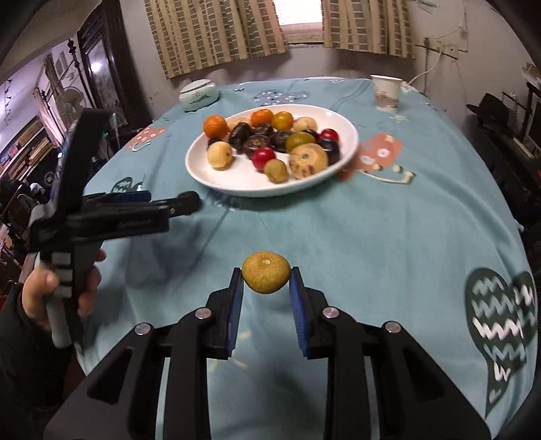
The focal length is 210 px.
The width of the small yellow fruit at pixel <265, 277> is 2.7 centimeters.
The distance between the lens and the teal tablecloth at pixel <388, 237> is 17.6 centimeters.
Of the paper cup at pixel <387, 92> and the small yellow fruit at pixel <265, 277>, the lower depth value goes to the small yellow fruit.
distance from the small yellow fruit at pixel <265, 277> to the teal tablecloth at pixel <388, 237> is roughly 13.7 centimeters
